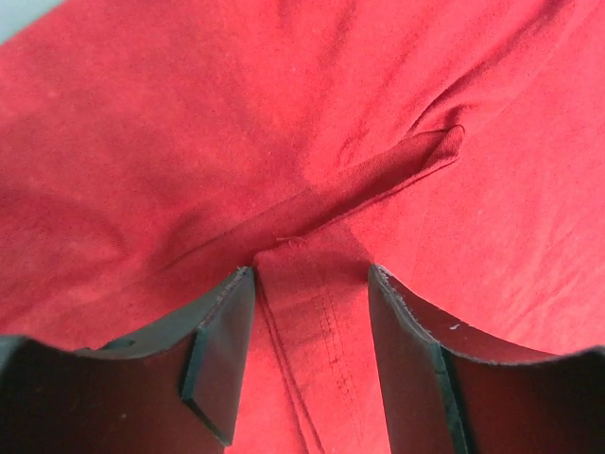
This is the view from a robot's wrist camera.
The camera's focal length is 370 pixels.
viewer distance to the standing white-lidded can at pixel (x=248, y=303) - can't see any standing white-lidded can
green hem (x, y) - can't see any green hem
